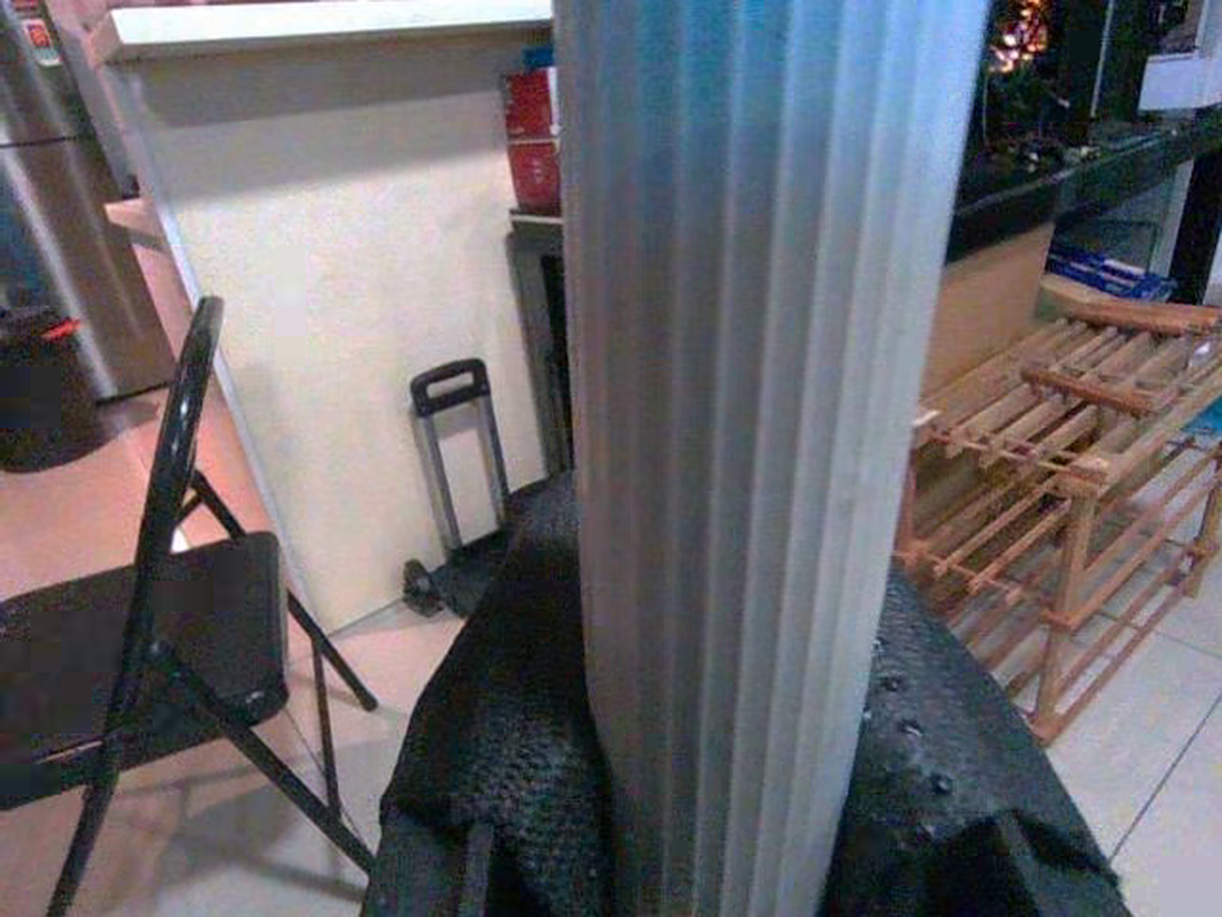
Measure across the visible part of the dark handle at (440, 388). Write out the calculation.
Actual size: about 13.9 cm
Endpoints: (413, 398), (486, 373)
Apparent size = sqrt((486 - 413)^2 + (398 - 373)^2) = 77 px
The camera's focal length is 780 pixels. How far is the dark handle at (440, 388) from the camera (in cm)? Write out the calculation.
Depth = focal length * actual size / apparent size = 780 * 13.9 / 77 = 140.8 cm
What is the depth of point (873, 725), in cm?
6.0
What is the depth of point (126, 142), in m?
1.046
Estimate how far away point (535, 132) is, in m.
1.295
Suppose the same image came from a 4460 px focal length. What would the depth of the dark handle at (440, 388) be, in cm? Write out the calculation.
Depth = focal length * actual size / apparent size = 4460 * 13.9 / 77 = 805.1 cm
